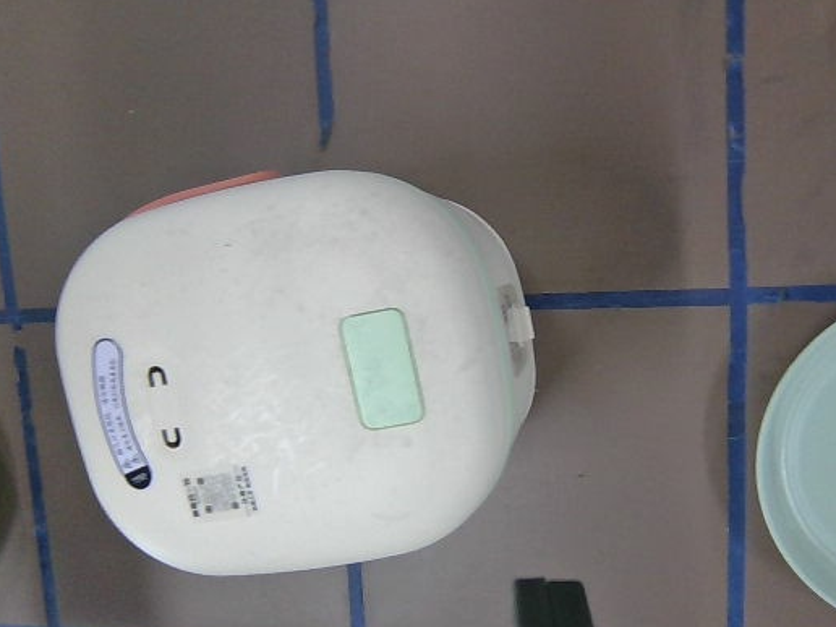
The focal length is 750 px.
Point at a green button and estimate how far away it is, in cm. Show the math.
Location: (384, 379)
Endpoints: (370, 313), (393, 424)
Apparent size = √((393 − 370)² + (424 − 313)²) = 113 px
Actual size ≈ 4.4 cm
Distance from the camera = focal length × actual size / apparent size = 750 × 4.4 / 113 = 29.2 cm
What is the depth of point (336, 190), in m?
0.292
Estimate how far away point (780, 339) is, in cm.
44.2
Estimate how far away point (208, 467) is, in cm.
30.7
